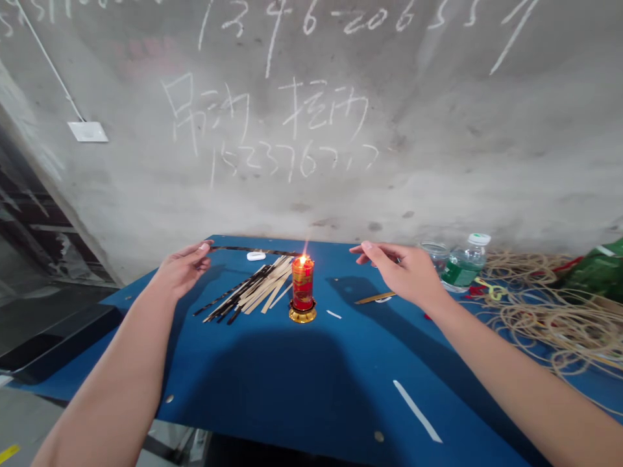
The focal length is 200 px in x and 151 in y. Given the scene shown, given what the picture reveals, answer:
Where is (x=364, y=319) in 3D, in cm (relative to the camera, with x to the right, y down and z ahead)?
(10.6, 22.7, 40.6)

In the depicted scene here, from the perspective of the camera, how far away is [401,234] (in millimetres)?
729

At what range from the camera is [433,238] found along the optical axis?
0.72 meters

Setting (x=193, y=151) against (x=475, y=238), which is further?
(x=193, y=151)

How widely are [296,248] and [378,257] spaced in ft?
1.49

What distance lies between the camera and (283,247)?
2.327 feet

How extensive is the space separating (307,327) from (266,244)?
0.43m

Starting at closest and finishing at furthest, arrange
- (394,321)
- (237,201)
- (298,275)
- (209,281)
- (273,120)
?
(298,275), (394,321), (209,281), (273,120), (237,201)

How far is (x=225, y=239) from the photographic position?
0.77 meters

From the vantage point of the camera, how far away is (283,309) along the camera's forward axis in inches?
16.51

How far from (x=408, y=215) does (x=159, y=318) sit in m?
0.72

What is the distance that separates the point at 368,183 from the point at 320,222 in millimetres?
242

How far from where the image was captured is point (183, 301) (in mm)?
438

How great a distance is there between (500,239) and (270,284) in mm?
784

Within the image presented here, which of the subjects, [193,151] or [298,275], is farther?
[193,151]

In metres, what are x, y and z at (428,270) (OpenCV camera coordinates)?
(0.148, 0.063, 0.261)

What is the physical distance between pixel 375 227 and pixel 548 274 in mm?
435

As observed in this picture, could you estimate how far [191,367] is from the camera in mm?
292

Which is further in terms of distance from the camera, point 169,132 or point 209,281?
point 169,132

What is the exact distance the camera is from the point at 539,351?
35.0 cm

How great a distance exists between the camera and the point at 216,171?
0.69m

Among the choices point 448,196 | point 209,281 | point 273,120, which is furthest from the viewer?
point 448,196

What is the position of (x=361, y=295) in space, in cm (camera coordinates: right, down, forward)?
(11.3, 19.0, 46.5)
